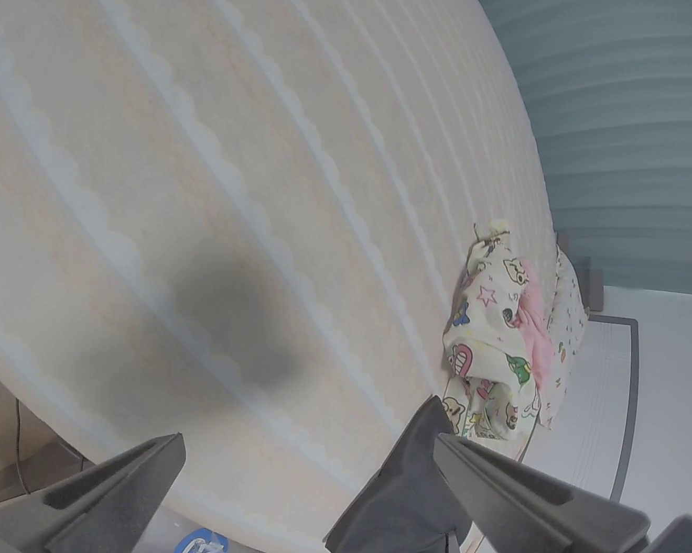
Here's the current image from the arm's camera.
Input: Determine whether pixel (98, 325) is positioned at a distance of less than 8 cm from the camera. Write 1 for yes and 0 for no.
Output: 0
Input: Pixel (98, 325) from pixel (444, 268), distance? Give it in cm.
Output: 33.4 cm
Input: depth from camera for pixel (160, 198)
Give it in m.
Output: 0.122 m
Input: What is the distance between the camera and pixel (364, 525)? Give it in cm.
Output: 21.4 cm
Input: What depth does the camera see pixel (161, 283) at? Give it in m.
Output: 0.122 m
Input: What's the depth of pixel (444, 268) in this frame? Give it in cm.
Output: 32.9 cm
